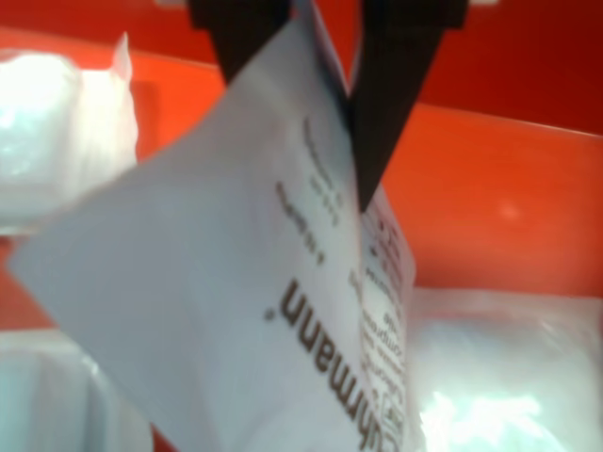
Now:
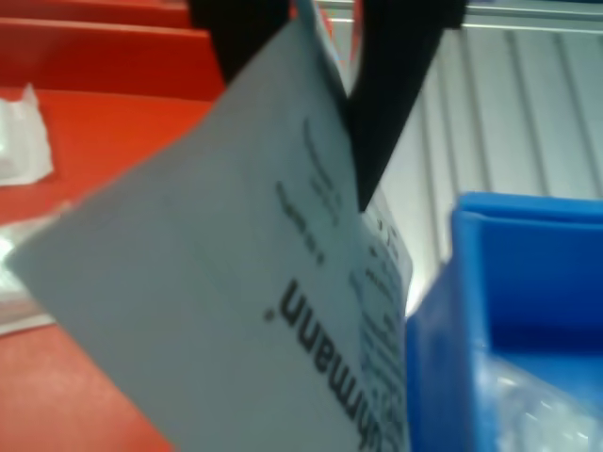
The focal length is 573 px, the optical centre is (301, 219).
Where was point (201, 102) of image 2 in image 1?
[452, 112]
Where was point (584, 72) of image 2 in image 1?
out of view
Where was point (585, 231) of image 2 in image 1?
out of view
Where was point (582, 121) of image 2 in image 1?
out of view
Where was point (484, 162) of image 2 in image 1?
out of view
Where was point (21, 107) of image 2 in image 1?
[109, 80]
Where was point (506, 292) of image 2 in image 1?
out of view
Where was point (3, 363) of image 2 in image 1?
out of view
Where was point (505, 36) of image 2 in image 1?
out of view
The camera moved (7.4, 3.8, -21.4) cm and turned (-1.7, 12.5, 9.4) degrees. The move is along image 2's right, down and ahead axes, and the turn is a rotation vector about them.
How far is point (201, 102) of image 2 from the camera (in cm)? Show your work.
In image 1: (452, 112)
Lens distortion: small
Corrected for the turn = (452, 112) rotated by (1.7, -12.5, -9.4) degrees = (305, 85)
Shift in x = 305 - 201 = 104 px
Pixels from centre = 305 - 301 = 4 px
Depth = (focal length × move right - pixels from centre × move ahead) / shift = (573 × 7.4 - 4 × (-21.4)) / 104 = (4240.2 - (-85.6)) / 104 = 4325.8 / 104 = 41.6 cm
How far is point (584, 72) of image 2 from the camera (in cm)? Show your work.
In image 1: out of view, so can't triangulate
Depth ≈ 46.0 cm
